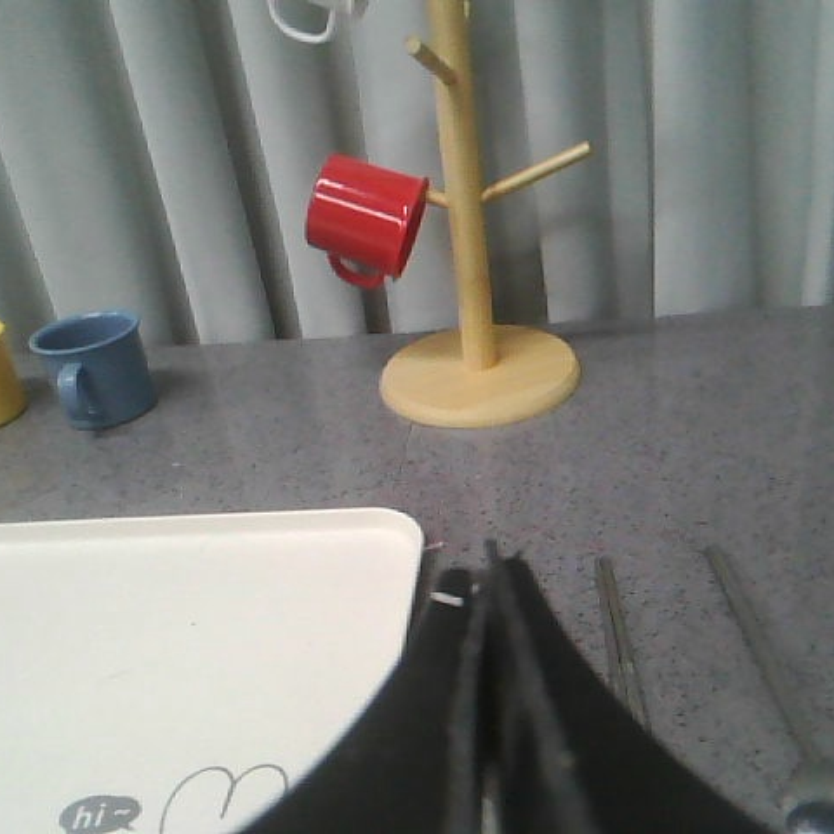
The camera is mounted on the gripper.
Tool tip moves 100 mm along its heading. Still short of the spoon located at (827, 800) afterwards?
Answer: yep
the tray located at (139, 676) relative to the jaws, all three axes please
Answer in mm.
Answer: 160 left, 192 down, 231 forward
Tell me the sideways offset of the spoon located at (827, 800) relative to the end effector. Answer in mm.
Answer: 125 right
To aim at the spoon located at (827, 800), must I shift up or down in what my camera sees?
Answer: down
